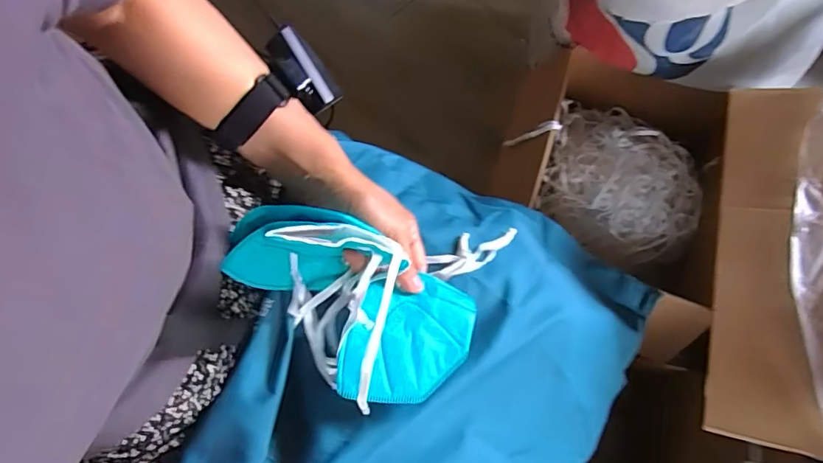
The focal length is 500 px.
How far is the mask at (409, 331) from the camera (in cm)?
42.5
